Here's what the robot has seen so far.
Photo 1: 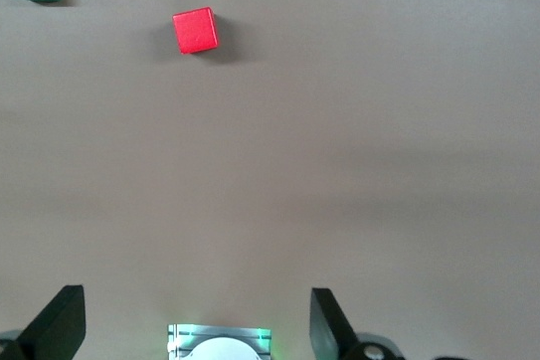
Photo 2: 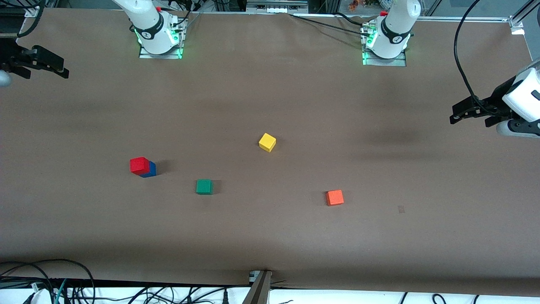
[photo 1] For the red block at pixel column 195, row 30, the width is 6 cm.
